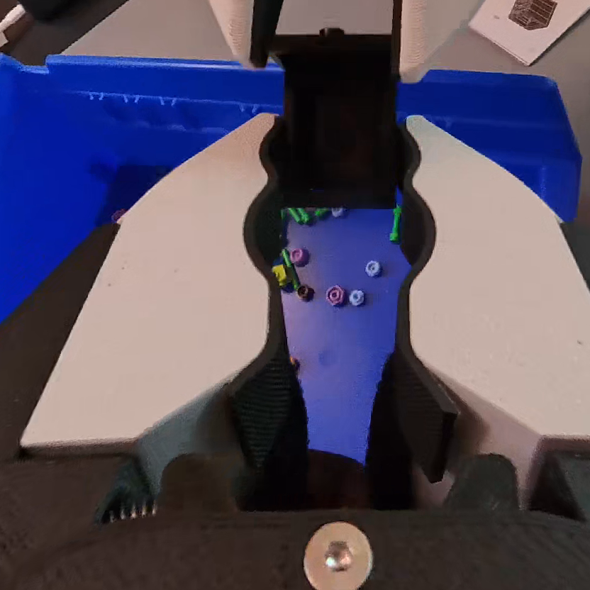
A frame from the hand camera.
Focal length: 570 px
- What is the distance between the camera and the black lego box at (337, 127)? Use a full sentence.
- From where the picture was taken, the black lego box at (337, 127) is about 0.115 m away.
- If I'm looking through this camera, how far away is the surface at (468, 134)? Use a full sentence.
- Relative to the camera, the surface at (468, 134) sits at a depth of 0.230 m.
- Give me the depth of the surface at (391, 507). Use a full sentence.
- Looking through the camera, the surface at (391, 507) is about 0.272 m away.
- Estimate the distance between the camera and the surface at (208, 518). Use a full sentence.
- From the viewpoint of this photo, the surface at (208, 518) is 0.060 m away.
- For this image, determine the depth of the surface at (583, 305). Use a full sentence.
- The range from the camera to the surface at (583, 305) is 0.077 m.
- Measure the black lego box at (337, 127) to the surface at (583, 305), straight line. Use a full sentence.
- Taking depth into account, the black lego box at (337, 127) and the surface at (583, 305) are 0.061 m apart.
- Please estimate how far the surface at (468, 134) lies from the surface at (578, 342). Use a full sentence.
- The real-world distance between the surface at (468, 134) and the surface at (578, 342) is approximately 0.177 m.
- What distance separates the surface at (578, 342) from the camera? Use a full sentence.
- The surface at (578, 342) appears at a camera distance of 0.074 m.
